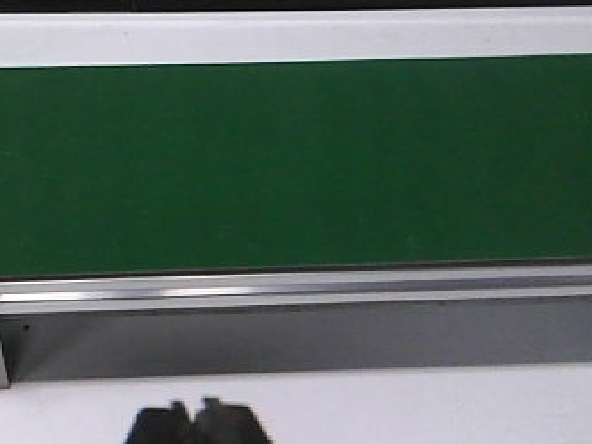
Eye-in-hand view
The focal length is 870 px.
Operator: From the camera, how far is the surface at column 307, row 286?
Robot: Looks like 0.37 metres.
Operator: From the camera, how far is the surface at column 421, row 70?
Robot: Looks like 0.48 metres.
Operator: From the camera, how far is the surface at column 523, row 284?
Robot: Looks like 0.38 metres.
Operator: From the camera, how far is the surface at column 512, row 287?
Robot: Looks like 0.39 metres.
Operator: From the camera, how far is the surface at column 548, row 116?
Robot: Looks like 0.46 metres.
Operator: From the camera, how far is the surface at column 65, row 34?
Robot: Looks like 0.59 metres.
